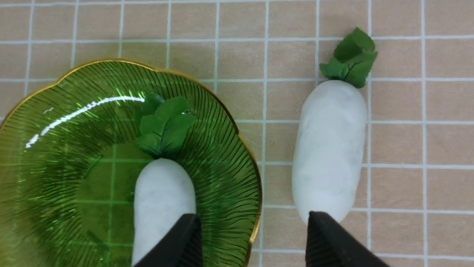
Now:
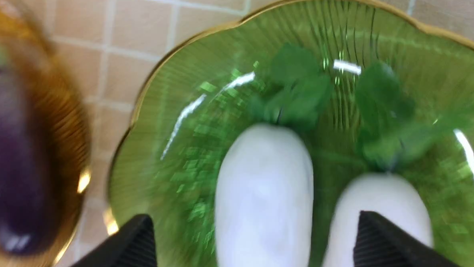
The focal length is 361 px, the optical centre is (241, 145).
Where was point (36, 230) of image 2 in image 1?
out of view
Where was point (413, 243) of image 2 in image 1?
on the gripper
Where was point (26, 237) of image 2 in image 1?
out of view
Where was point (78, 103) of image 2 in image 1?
out of view
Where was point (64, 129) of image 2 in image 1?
out of view
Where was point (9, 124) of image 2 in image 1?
out of view
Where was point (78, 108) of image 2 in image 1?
out of view
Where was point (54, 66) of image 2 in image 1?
out of view
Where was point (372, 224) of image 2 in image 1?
on the gripper
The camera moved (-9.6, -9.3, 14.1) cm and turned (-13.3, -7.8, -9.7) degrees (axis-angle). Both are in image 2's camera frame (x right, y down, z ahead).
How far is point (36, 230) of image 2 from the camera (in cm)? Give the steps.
Match in image 1: out of view, so can't triangulate
Depth by eye ≈ 23.2 cm
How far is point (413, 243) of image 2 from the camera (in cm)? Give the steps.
Match in image 1: it moves with the camera, so can't triangulate
Depth by eye ≈ 9.2 cm
